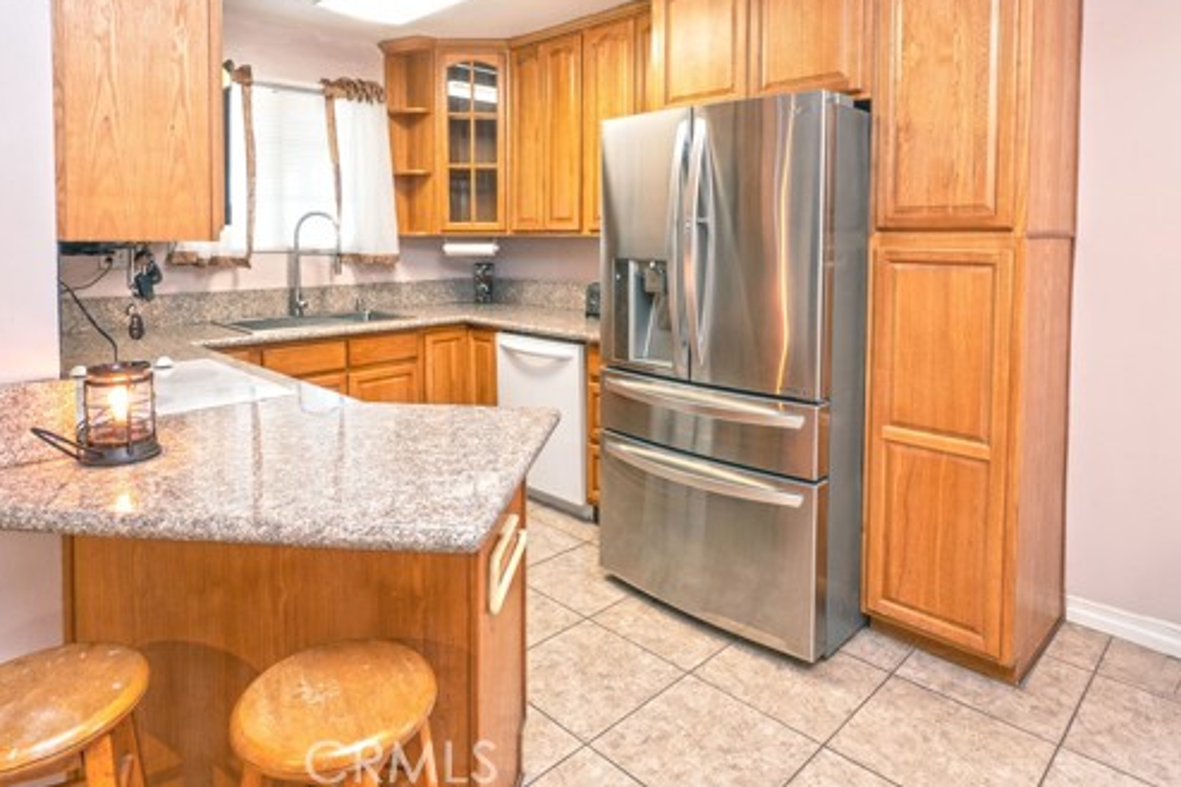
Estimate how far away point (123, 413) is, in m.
1.280
